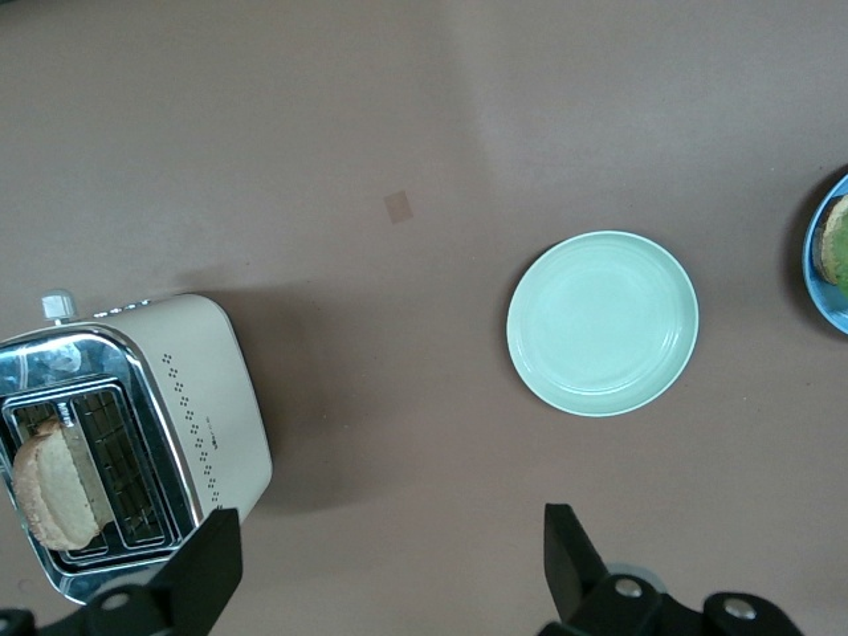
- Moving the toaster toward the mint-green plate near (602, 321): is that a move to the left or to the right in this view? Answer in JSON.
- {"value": "right"}
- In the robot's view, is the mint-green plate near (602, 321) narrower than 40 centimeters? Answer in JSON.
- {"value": true}
